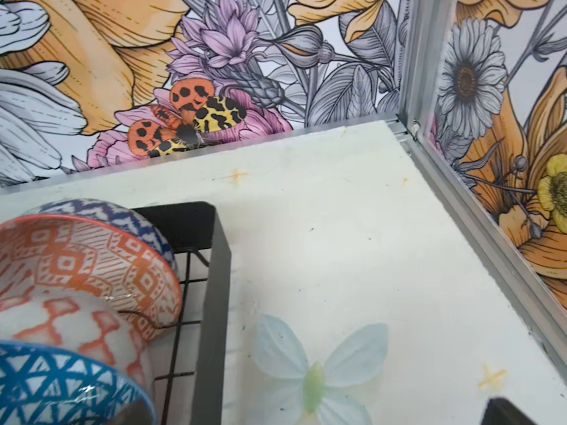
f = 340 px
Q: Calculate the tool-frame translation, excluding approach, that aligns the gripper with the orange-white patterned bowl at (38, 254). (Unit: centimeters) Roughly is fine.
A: Shift 19 cm to the left and 3 cm down.
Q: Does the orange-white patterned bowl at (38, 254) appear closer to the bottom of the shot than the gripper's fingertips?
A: No.
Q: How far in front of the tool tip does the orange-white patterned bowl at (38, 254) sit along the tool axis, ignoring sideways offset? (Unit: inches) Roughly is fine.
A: Approx. 6 in.
